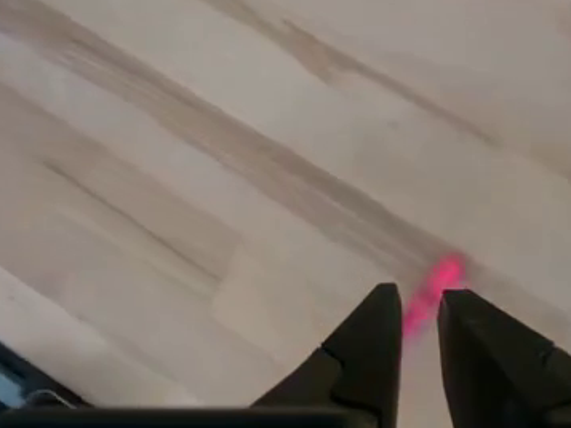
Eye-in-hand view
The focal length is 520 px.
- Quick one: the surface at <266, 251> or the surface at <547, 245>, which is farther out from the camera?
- The surface at <266, 251>
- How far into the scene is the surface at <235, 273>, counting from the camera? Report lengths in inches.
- 10.1 inches
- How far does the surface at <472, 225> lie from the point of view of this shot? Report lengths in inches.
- 8.2 inches
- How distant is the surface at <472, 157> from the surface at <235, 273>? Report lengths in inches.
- 4.9 inches
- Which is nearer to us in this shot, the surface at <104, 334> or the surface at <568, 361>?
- The surface at <568, 361>
